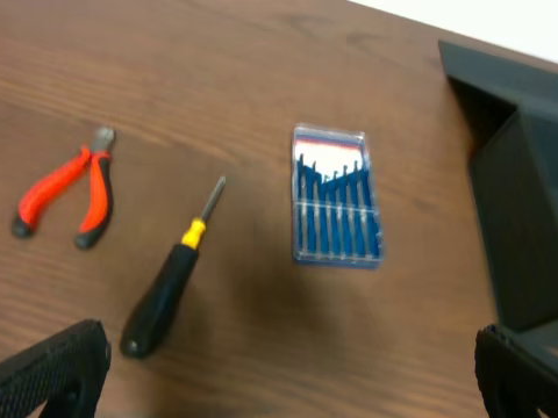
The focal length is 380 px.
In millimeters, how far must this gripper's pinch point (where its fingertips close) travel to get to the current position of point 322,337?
172

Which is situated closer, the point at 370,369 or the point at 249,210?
the point at 370,369

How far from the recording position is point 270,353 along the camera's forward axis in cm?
24.4

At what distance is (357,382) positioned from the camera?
0.800 ft

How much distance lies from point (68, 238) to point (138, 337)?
0.305 ft

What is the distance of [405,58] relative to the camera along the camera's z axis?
473 millimetres

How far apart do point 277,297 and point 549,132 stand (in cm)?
28.2

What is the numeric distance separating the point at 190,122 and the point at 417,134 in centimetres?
23.4

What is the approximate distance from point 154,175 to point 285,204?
0.354 feet

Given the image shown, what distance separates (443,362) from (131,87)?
0.35 m

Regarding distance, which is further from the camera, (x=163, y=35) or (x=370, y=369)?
(x=163, y=35)

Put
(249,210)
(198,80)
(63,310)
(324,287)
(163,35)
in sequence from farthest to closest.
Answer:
(163,35)
(198,80)
(249,210)
(324,287)
(63,310)

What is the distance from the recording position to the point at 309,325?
0.26 meters

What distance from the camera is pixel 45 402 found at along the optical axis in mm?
76

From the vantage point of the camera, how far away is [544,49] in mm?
525

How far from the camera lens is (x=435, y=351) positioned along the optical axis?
0.27m

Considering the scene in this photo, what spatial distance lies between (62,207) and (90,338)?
21.9cm

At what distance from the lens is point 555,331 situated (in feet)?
0.82

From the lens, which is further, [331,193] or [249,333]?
[331,193]

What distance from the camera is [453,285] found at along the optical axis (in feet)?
0.98

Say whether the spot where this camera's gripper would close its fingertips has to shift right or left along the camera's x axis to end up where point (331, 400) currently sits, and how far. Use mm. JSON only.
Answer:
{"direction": "right", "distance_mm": 30}

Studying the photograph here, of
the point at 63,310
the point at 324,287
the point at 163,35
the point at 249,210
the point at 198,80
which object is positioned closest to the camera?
the point at 63,310

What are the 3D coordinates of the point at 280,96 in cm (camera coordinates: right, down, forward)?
(0.2, -11.5, 38.8)

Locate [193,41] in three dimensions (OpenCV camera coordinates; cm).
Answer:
(-9.2, -18.2, 41.3)

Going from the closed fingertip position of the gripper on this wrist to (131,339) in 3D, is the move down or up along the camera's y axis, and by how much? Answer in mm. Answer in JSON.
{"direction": "down", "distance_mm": 42}

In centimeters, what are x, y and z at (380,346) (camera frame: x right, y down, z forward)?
(7.1, 9.6, 26.0)

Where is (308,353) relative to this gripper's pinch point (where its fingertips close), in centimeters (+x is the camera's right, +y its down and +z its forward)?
(1.7, 6.2, 15.3)
